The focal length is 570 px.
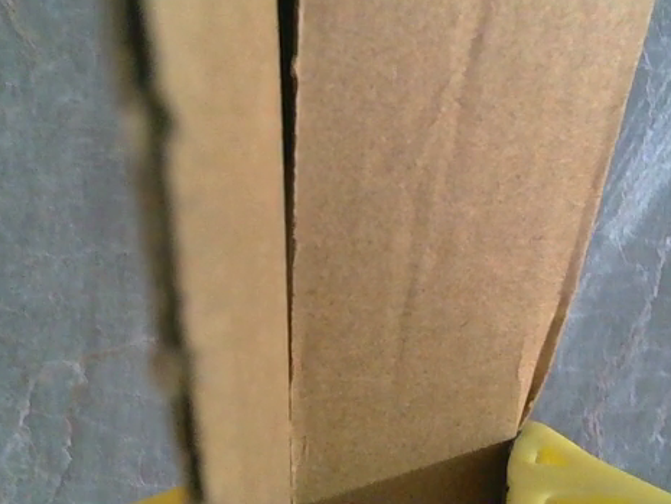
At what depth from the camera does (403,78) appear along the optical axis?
0.056 metres

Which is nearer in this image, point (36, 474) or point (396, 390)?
point (396, 390)

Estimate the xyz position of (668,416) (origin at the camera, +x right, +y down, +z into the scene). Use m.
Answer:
(0.142, 0.070, 0.230)

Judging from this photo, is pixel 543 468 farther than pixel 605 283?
No

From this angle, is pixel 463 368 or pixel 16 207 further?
pixel 16 207

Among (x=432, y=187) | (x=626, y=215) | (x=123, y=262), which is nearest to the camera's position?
(x=432, y=187)

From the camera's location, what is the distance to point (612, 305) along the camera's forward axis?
0.218 meters

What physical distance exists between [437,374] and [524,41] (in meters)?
0.041

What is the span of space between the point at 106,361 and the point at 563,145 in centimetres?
22.4

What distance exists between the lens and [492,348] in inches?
2.88

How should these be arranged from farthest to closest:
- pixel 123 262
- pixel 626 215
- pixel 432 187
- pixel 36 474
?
1. pixel 36 474
2. pixel 123 262
3. pixel 626 215
4. pixel 432 187

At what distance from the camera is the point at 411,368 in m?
0.071

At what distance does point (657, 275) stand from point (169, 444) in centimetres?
21.5

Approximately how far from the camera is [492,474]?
3.26 inches

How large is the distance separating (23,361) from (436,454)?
0.726 ft

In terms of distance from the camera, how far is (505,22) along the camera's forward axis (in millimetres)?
56

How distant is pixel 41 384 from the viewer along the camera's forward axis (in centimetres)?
24.8

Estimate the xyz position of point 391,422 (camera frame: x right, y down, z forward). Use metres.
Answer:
(0.007, 0.022, 0.074)

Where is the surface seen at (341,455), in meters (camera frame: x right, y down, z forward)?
(0.001, 0.027, 0.074)

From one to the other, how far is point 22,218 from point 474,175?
0.701 ft

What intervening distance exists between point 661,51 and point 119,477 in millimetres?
280

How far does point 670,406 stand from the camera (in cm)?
22.8

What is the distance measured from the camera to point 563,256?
6.9 cm
